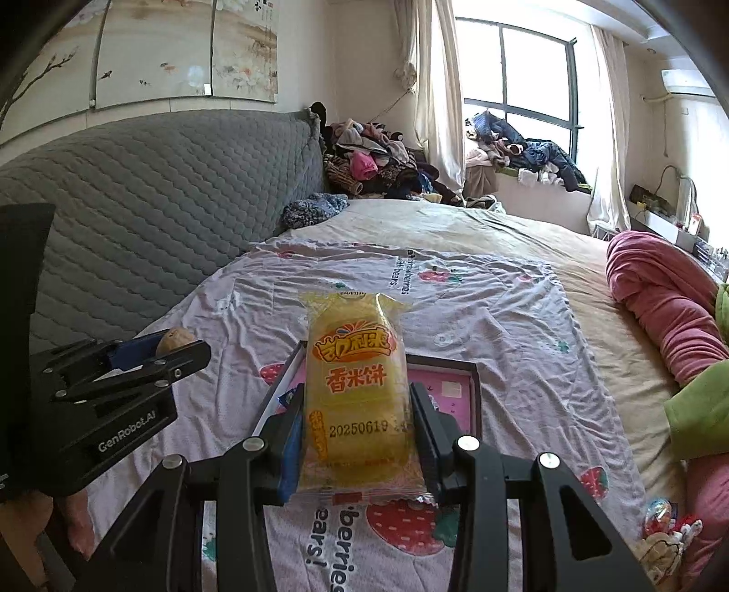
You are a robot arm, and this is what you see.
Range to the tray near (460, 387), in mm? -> Approximately 418 millimeters.
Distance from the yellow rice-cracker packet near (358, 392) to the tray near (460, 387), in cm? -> Looks like 36.7 centimeters.
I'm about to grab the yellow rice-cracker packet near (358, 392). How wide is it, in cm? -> About 4.0 centimeters, judging by the image.
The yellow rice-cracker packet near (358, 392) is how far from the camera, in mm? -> Roughly 99 millimeters from the viewpoint.
